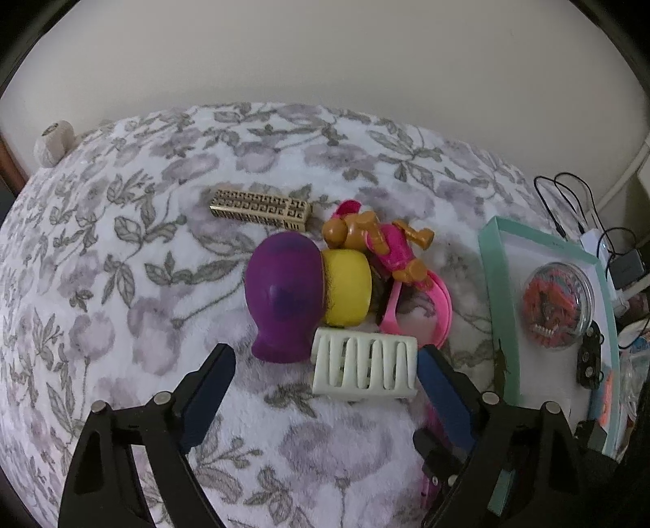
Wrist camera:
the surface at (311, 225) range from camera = 19.0 cm
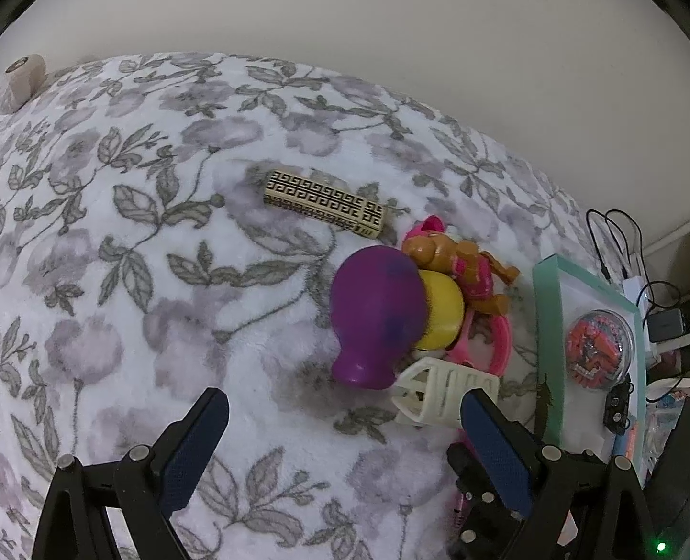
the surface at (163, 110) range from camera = 20.4 cm
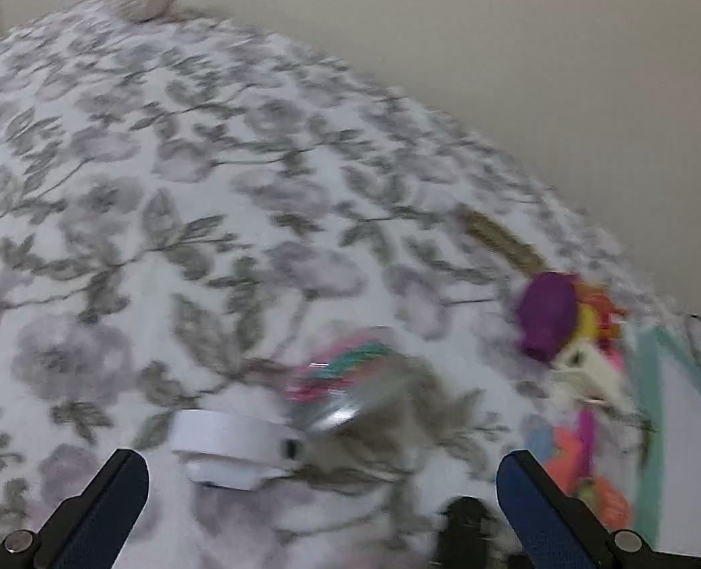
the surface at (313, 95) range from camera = 42.4 cm
